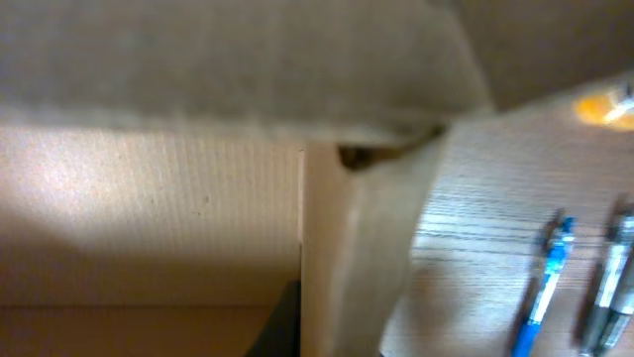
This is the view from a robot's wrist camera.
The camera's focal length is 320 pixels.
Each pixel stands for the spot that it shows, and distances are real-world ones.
The segment joining the spot at (x=465, y=222) and the spot at (x=556, y=267) has a length of 86 mm.
Of the pair the spot at (x=548, y=325) and the spot at (x=465, y=222), the one farther out is the spot at (x=548, y=325).
Between the spot at (x=548, y=325) and the spot at (x=522, y=196), the distance is 130 mm.
As the crow flies, the spot at (x=544, y=178) to the spot at (x=505, y=276) is 81 mm.
The depth of the spot at (x=582, y=285) is 260 mm.
The z-distance from the camera to the spot at (x=522, y=196) is 227 mm.
The scene depth at the spot at (x=556, y=267) is 242 mm.
